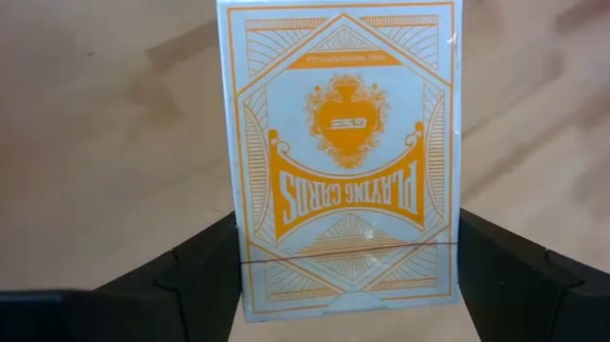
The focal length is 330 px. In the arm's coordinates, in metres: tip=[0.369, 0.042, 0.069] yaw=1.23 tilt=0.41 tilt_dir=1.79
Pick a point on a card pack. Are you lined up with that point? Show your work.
Card pack: pixel (341, 153)
Spot straight below the gripper: (349, 221)
Offset right in the image ~ -0.009 m
Offset up in the image ~ 0.025 m
Image right, in the arm's axes = (cos(yaw), sin(yaw)) = (cos(1.23), sin(1.23)) = (0.334, 0.942)
Image up, in the arm's axes = (-sin(yaw), cos(yaw)) = (-0.942, 0.334)
Move = offset right * image right + offset up * image up = -0.009 * (0.334, 0.942) + 0.025 * (-0.942, 0.334) = (-0.027, 0.000) m
New position = tip + move = (0.369, 0.042) + (-0.027, 0.000) = (0.342, 0.042) m
Length of the move = sqrt((-0.027)**2 + 0.000**2) = 0.027 m
Lined up (within 0.02 m)? 0.027 >= 0.02, so no
